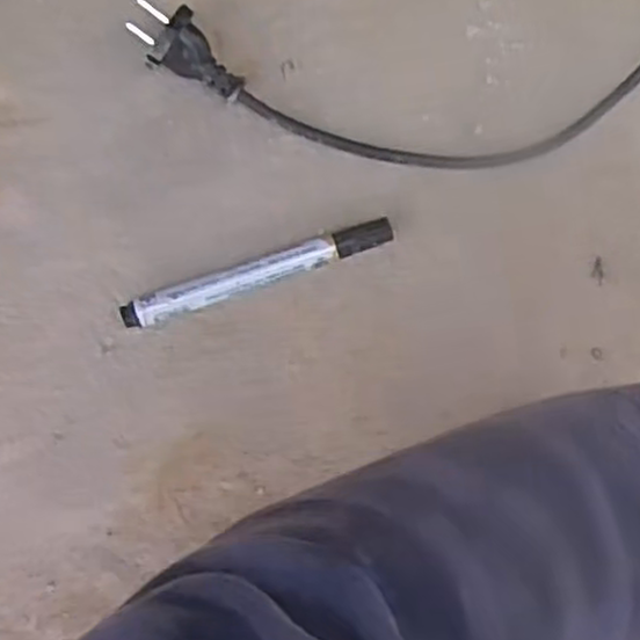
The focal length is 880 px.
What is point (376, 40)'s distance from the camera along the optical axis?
46.8 centimetres

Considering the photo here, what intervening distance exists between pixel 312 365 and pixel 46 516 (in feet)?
0.51

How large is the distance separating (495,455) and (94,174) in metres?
0.30

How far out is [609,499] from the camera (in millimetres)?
222

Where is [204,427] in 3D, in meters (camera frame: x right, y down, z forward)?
(-0.060, 0.056, 0.453)

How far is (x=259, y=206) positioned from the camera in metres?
0.46

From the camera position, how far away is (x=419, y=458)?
9.17 inches

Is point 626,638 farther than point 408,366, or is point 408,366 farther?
point 408,366

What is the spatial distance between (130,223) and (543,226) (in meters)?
0.21

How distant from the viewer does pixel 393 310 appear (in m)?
0.46

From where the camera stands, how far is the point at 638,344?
466 mm

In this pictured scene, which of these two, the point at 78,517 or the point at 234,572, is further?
the point at 78,517

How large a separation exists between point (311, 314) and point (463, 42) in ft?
0.54

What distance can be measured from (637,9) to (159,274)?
0.29 meters

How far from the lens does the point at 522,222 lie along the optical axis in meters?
0.46

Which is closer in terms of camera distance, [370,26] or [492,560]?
[492,560]

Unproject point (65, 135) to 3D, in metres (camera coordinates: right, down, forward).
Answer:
(-0.132, -0.096, 0.453)

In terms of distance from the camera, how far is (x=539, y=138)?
460mm

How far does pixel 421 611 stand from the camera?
19.4 cm

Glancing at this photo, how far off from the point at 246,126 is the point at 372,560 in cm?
31.3

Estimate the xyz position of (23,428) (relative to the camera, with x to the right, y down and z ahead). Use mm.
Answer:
(-153, 56, 448)
